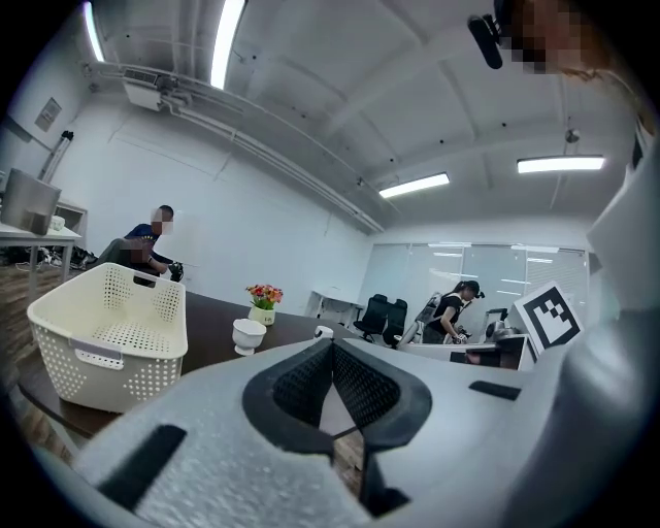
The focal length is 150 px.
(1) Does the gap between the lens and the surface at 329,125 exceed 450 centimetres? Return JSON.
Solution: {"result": false}
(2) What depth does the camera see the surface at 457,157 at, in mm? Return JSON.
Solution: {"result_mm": 1792}
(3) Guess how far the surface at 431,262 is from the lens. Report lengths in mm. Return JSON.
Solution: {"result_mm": 2679}
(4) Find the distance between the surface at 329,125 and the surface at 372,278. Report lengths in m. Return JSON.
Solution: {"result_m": 3.424}
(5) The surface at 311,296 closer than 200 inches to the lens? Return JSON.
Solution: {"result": true}
